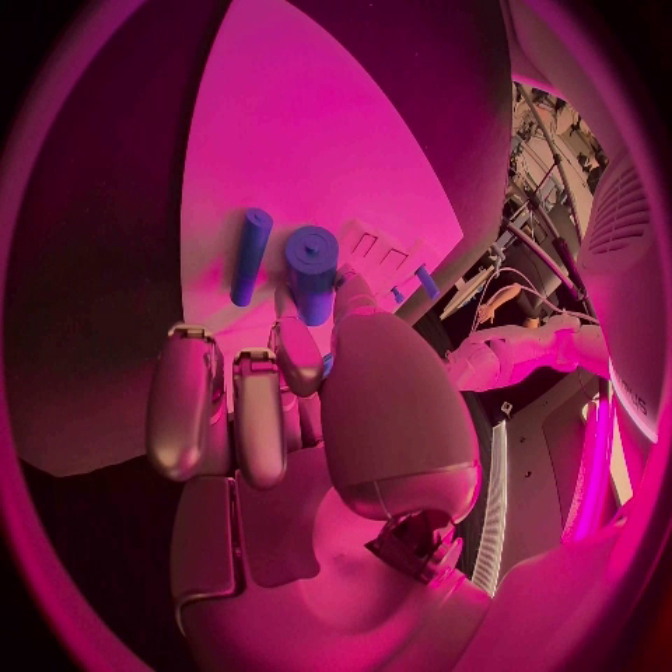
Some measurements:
Query: What is the distance between the camera and the spot at (213, 210)?
A. 71 mm
B. 198 mm
C. 119 mm
Result: A
Query: Compare the depth of the spot at (275, 142) and the spot at (191, 318). Which is farther?
A. the spot at (191, 318)
B. the spot at (275, 142)
Result: A
Query: Answer this for the image: the spot at (360, 263) closer to the camera than the spot at (188, 296)?
A. No
B. Yes
Result: A
Query: Which is further into the scene, the spot at (181, 294) or the spot at (436, 210)?
A. the spot at (181, 294)
B. the spot at (436, 210)
Result: B
